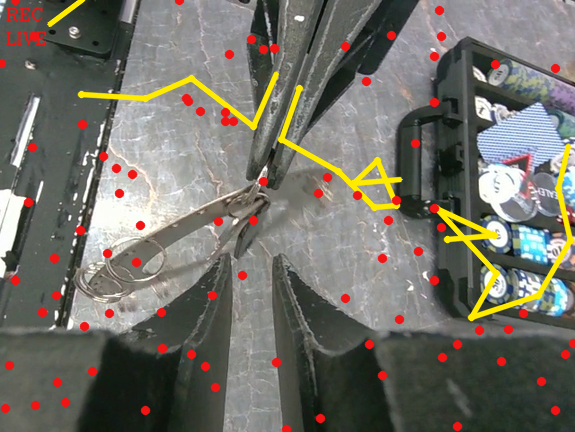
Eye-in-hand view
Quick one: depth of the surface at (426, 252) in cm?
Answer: ~44.8 cm
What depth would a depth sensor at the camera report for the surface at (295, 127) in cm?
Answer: ~13.3 cm
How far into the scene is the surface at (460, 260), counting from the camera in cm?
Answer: ~40.3 cm
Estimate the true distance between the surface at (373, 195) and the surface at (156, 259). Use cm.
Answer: ~24.6 cm
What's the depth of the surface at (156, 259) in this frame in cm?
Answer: ~34.4 cm
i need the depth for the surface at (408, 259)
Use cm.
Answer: ~43.8 cm
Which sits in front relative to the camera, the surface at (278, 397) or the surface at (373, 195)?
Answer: the surface at (278, 397)
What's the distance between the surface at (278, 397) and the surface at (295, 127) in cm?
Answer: ~29.0 cm
